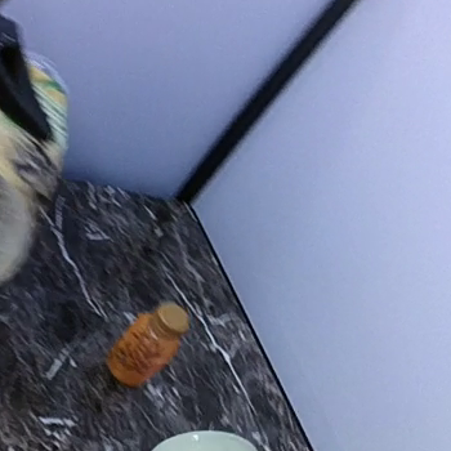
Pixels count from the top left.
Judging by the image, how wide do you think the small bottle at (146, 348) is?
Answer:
58 millimetres.
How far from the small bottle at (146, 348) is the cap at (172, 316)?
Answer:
47 millimetres.
